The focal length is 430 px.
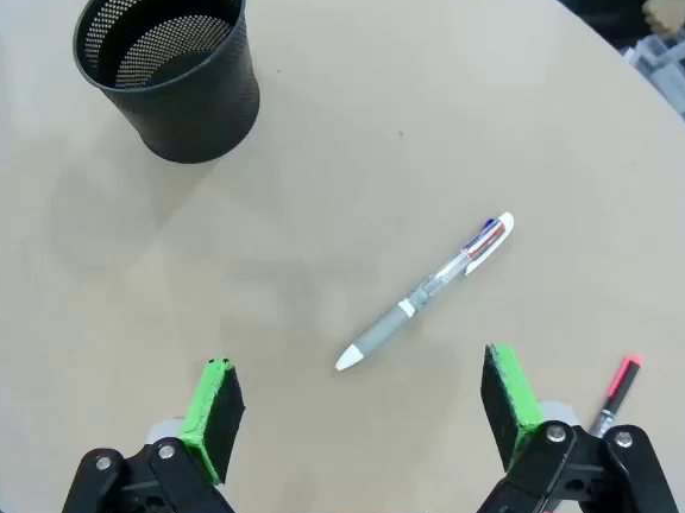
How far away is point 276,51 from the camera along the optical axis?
264mm

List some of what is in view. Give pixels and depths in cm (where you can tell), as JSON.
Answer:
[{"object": "ballpoint pen", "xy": [425, 293], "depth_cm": 25.4}, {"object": "mesh pen holder", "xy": [200, 112]}]

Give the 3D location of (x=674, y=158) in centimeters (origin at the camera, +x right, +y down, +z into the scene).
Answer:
(29.6, -8.9, 29.7)

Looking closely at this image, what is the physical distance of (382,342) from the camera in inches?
9.85

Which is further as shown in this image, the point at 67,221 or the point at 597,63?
the point at 597,63

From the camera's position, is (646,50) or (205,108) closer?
(205,108)

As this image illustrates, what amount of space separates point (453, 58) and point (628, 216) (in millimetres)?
181

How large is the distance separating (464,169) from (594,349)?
6.31 inches

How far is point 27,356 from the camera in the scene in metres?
0.225

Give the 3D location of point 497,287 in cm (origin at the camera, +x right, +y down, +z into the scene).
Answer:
(10.0, 2.0, 26.4)

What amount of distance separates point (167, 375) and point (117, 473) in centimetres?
16.8

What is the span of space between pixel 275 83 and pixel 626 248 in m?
0.281

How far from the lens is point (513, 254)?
26.8cm

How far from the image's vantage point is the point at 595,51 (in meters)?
0.296

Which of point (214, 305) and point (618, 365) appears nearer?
point (214, 305)

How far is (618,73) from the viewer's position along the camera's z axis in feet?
0.976

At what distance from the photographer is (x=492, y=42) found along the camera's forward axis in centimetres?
28.4

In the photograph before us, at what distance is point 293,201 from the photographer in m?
0.255
